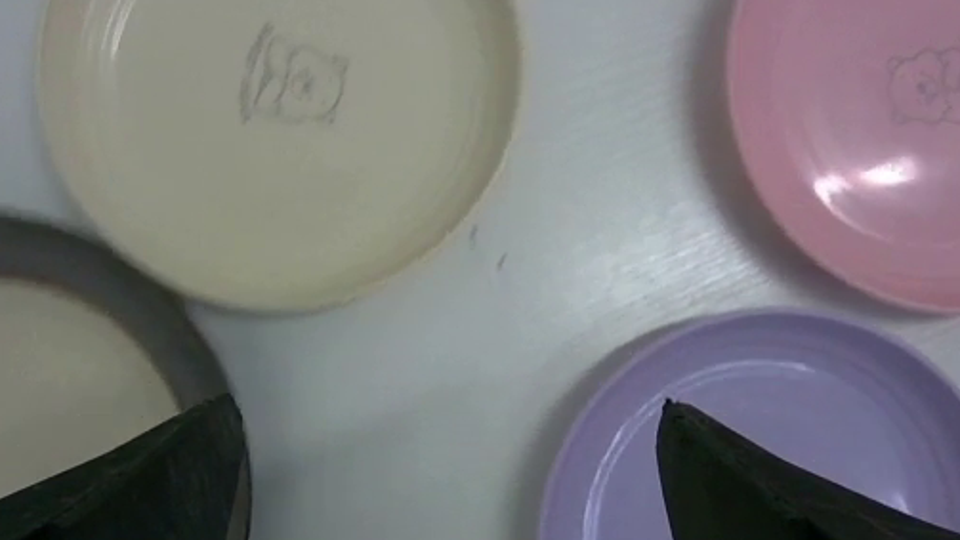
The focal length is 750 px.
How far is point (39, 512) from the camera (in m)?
0.087
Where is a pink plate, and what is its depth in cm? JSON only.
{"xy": [909, 39], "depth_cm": 32.6}
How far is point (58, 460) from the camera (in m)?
0.324
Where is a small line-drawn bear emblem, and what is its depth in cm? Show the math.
Position in the image: (294, 81)
Opposite edges: (246, 70), (342, 89)
Apparent size = √((342 − 246)² + (89 − 70)²) = 98 px
True size ≈ 4.2 cm
Distance from the camera = focal length × true size ÷ apparent size = 750 × 4.2 ÷ 98 = 32.1 cm
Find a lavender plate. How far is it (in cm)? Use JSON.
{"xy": [829, 392], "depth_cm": 32.7}
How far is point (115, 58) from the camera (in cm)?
32.2
